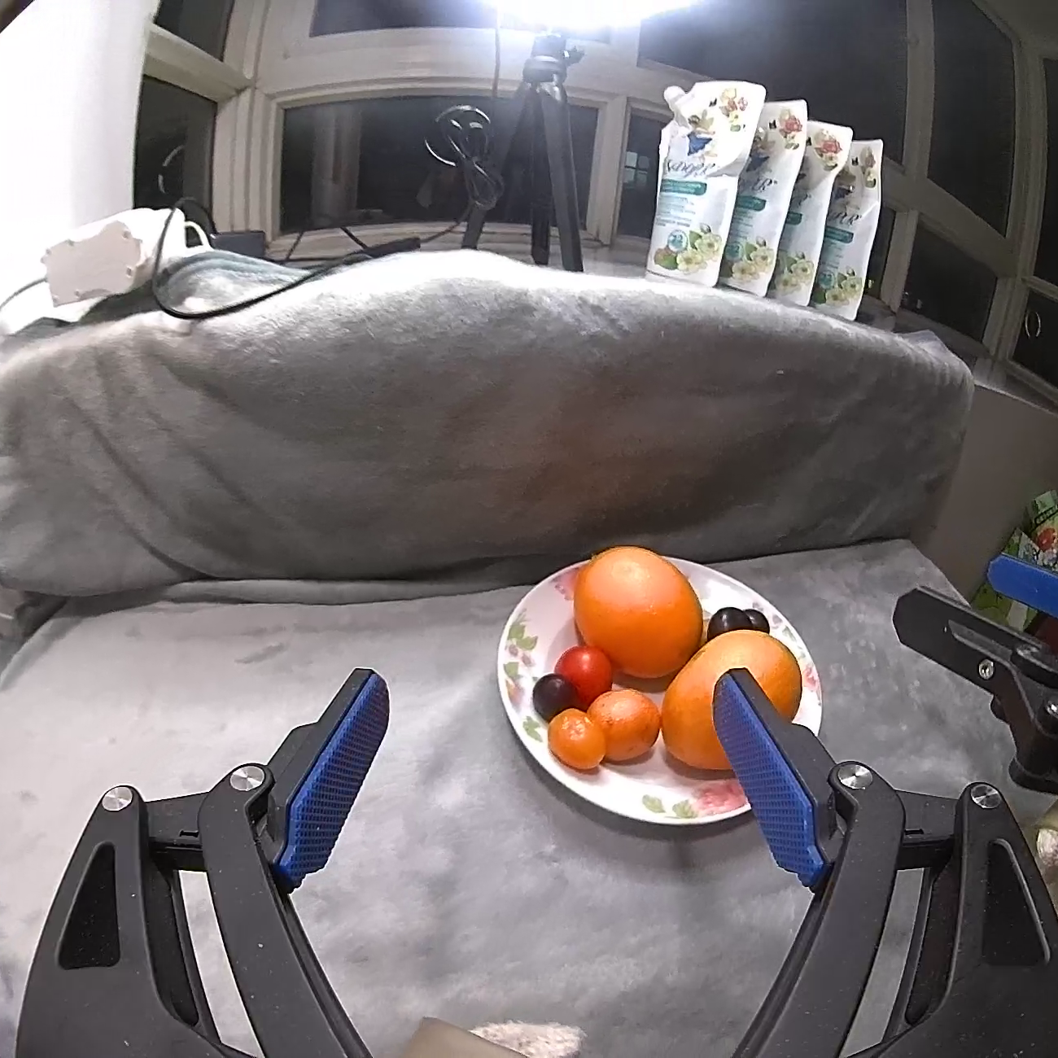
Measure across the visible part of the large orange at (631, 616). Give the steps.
Real size ≈ 5.9 cm
Edge pixels: (603, 651), (674, 566)
Size in pixels = sqrt((674 - 603)^2 + (651 - 566)^2) = 111 px
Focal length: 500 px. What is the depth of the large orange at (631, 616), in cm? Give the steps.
Depth = focal length * real size / size in pixels = 500 * 5.9 / 111 = 26.6 cm
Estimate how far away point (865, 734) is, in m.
0.248
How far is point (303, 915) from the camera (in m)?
0.153
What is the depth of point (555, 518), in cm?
30.8
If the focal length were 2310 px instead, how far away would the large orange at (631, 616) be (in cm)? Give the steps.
Depth = focal length * real size / size in pixels = 2310 * 5.9 / 111 = 122.8 cm
